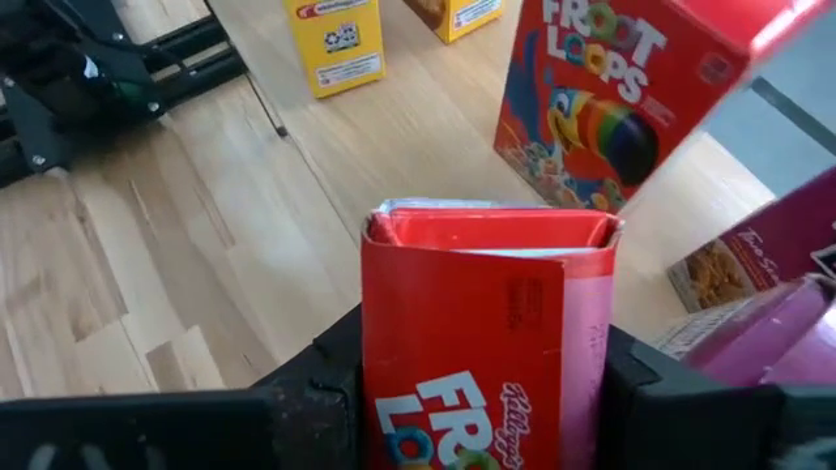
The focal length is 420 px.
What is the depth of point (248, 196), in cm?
39.0
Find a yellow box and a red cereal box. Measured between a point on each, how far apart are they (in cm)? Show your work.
Yellow box: at (335, 25), depth ≈ 20.2 cm
Red cereal box: at (489, 276), depth ≈ 6.0 cm
Gap in the image plane ≈ 11.9 cm
Depth gap = 20.2 - 6.0 = 14.2 cm
Straight-line distance = √(gap in the image plane² + depth gap²) = √(11.9² + 14.2²) = 18.5 cm
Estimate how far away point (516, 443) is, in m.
0.065
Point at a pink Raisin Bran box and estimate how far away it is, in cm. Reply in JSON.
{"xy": [776, 247], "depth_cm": 14.2}
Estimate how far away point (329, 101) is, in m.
0.244
